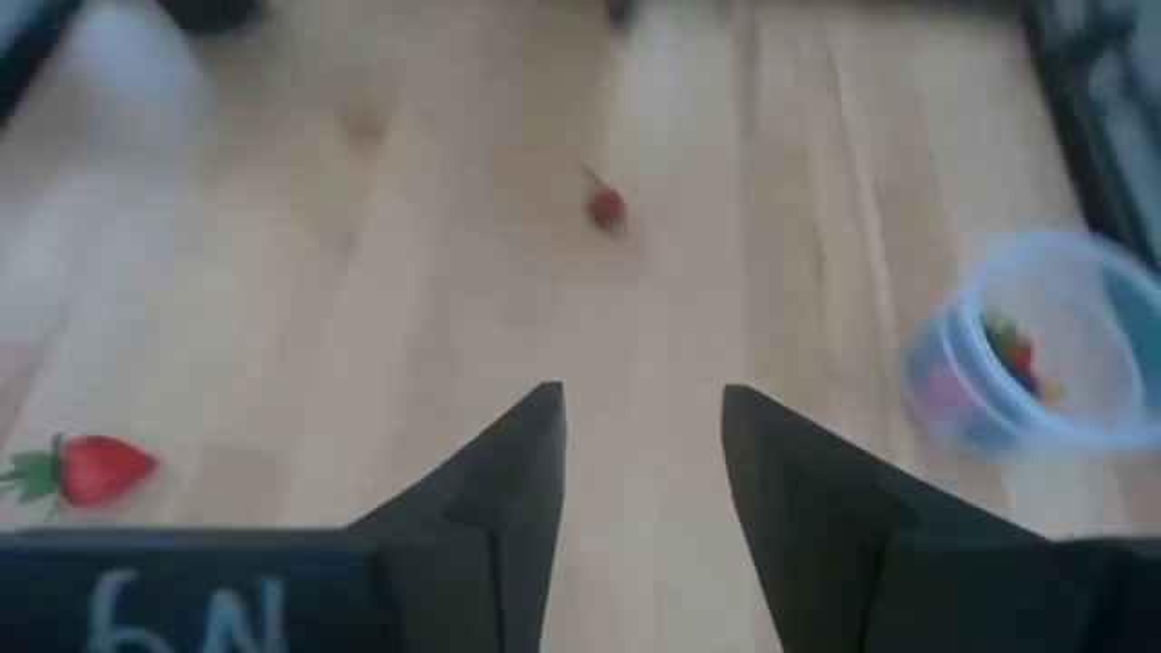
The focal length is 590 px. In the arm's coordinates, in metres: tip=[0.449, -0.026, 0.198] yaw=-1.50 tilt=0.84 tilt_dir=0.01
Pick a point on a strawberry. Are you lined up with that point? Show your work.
Strawberry: at (95, 465)
Spot straight below the gripper: (570, 551)
Offset right in the image ≈ -0.215 m
Offset up in the image ≈ 0.030 m
Image right, in the arm's axes = (cos(yaw), sin(yaw)) = (cos(-1.50), sin(-1.50)) = (0.071, -0.997)
Image up, in the arm's axes = (-sin(yaw), cos(yaw)) = (0.997, 0.071)
Move = offset right * image right + offset up * image up = -0.215 * (0.071, -0.997) + 0.030 * (0.997, 0.071) = (0.015, 0.216) m
Target = tip + move = (0.449, -0.026) + (0.015, 0.216) = (0.464, 0.190) m
Distance to move = sqrt(0.015^2 + 0.216^2) = 0.217 m
Lined up (within 0.02 m)? 0.217 >= 0.02, so no
